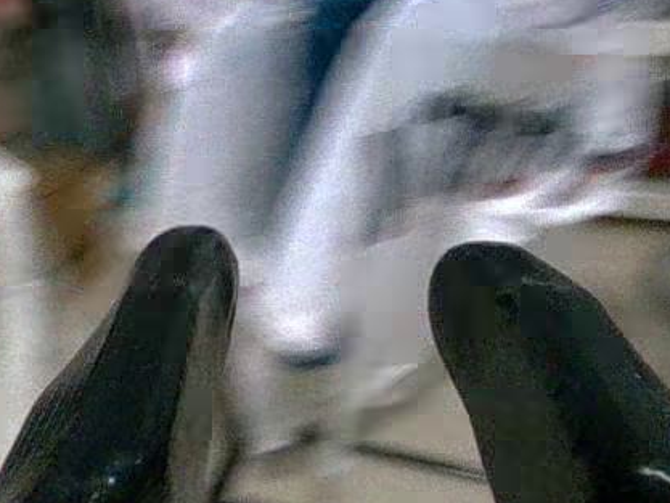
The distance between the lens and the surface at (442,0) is 16 in.
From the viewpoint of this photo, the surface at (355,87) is 16 in away.
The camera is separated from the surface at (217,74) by 17 in.
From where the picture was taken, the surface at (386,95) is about 16 in away.
